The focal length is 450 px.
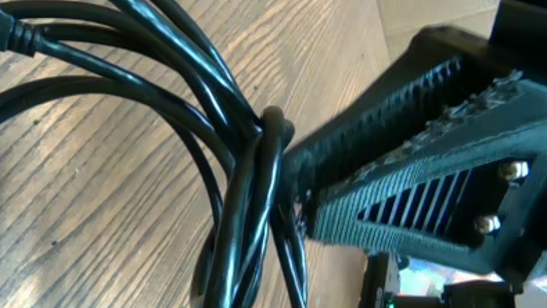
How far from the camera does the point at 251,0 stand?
38.6 centimetres

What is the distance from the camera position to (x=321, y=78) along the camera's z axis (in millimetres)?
535

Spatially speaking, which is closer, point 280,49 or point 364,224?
point 364,224

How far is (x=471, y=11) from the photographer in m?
0.874

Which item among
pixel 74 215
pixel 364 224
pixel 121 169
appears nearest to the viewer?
pixel 364 224

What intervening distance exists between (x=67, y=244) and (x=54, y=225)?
0.035 ft

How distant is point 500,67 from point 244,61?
0.227m

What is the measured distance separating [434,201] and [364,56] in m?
0.632

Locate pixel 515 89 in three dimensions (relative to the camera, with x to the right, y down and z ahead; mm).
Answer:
(71, -19, 145)

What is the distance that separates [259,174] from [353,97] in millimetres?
570

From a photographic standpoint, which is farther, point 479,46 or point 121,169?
point 121,169

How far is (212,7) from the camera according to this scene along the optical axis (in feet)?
1.066

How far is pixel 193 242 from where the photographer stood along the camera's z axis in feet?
0.878

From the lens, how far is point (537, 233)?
0.164 m

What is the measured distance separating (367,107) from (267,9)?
287 millimetres

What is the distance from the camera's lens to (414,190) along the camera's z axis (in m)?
0.142

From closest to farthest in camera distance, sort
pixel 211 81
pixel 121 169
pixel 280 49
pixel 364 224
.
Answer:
1. pixel 211 81
2. pixel 364 224
3. pixel 121 169
4. pixel 280 49

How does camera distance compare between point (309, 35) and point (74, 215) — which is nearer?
point (74, 215)

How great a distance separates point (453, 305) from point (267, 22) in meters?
0.352

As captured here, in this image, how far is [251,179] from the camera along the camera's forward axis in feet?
0.331

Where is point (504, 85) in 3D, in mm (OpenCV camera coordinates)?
(69, -21, 148)

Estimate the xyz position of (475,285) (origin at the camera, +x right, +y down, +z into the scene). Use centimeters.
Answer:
(21.0, 13.8, 49.8)

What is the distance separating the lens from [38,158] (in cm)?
17.5
